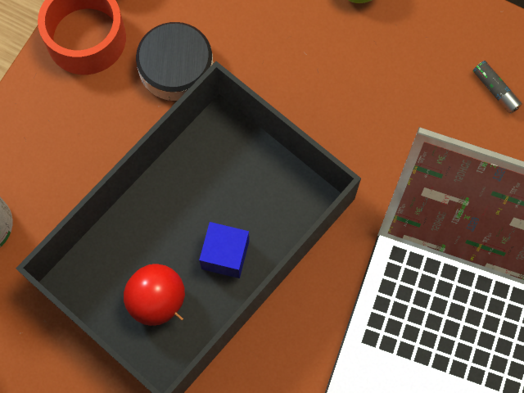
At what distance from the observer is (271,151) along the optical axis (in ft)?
3.636

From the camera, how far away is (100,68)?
1131 mm

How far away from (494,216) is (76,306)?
442 mm

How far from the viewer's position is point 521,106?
112.8cm

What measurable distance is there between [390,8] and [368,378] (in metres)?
0.431

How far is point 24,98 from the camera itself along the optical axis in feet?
3.706

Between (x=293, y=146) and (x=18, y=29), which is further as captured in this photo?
(x=18, y=29)

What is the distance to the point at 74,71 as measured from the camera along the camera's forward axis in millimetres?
1132

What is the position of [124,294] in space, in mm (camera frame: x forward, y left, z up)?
(1016, 140, -100)

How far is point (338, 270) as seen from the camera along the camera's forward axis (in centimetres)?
107.2

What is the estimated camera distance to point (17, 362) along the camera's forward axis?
104.3cm

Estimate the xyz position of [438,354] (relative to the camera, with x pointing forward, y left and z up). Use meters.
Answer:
(1.033, -0.183, -0.164)

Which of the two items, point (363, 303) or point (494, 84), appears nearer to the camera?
point (363, 303)

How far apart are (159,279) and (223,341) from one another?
0.303ft

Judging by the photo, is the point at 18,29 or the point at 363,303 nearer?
the point at 363,303

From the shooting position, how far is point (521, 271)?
103.7 cm

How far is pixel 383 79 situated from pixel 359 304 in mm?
264
